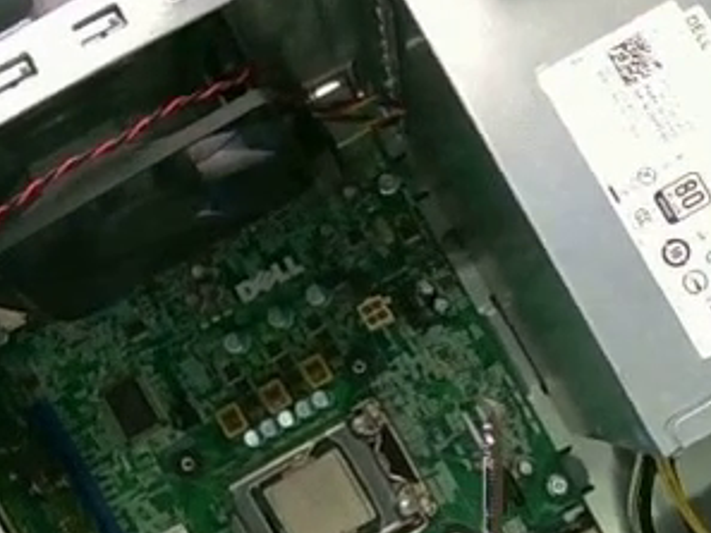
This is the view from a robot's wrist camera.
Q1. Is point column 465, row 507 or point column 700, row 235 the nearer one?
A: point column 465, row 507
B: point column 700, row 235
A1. B

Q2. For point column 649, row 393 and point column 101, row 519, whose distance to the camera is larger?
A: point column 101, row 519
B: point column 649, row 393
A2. A

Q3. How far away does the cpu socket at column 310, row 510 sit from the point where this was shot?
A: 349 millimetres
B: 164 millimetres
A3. A

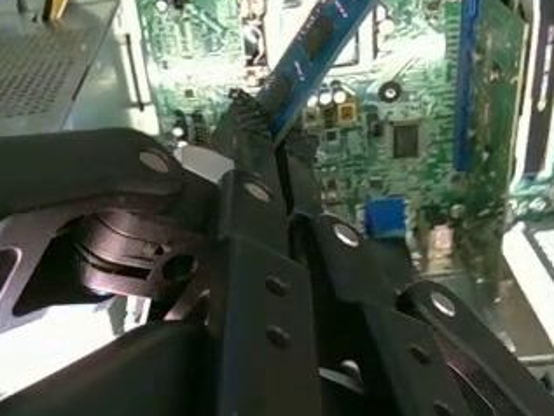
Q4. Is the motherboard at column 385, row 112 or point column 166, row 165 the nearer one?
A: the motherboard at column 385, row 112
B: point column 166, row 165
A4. B

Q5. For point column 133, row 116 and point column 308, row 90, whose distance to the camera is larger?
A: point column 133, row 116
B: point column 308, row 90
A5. A

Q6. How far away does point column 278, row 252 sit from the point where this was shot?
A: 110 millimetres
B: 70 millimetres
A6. A

